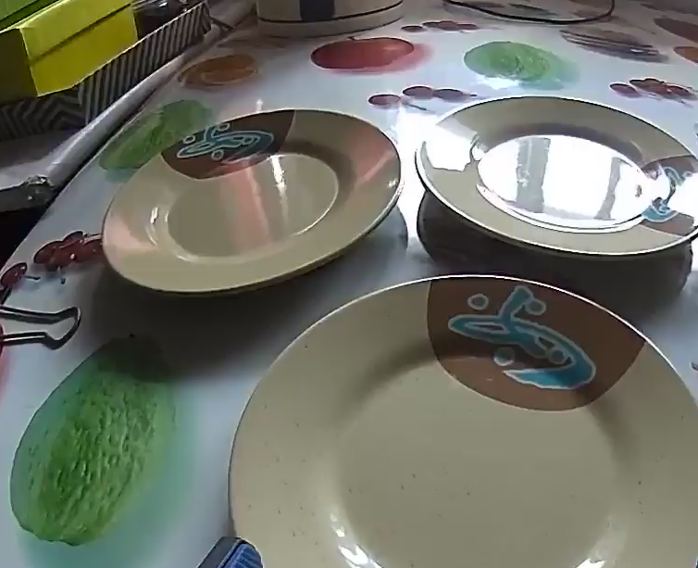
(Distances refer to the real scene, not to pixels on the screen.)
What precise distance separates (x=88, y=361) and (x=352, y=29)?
38.9cm

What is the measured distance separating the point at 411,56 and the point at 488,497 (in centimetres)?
36.8

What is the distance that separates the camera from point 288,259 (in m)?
0.229

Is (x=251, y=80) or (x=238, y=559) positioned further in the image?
(x=251, y=80)

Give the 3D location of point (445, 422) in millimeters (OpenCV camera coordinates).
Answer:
(31, 44, 177)

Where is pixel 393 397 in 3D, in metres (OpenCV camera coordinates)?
(0.015, 0.038, 0.186)

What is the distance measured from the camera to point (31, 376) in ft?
0.737

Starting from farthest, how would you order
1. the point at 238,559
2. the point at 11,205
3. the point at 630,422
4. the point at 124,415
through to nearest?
1. the point at 11,205
2. the point at 124,415
3. the point at 630,422
4. the point at 238,559

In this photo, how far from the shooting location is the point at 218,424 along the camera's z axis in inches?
7.57

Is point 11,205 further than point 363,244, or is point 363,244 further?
point 11,205

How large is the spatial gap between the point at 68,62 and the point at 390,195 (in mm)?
370

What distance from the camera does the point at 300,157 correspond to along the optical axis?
0.979 ft

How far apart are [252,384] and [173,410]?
0.103 ft

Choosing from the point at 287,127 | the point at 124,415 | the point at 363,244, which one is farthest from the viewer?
the point at 287,127

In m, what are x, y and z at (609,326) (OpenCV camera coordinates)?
(0.091, 0.013, 0.184)

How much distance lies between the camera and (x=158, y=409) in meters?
0.202

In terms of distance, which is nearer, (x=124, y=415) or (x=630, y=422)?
(x=630, y=422)

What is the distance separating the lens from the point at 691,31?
51.8 cm

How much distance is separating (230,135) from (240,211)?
0.223 ft

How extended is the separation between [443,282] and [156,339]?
119 millimetres

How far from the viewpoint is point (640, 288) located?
215 mm

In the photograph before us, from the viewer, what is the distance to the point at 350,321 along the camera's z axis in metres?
0.202

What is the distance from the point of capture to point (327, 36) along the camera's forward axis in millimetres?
492
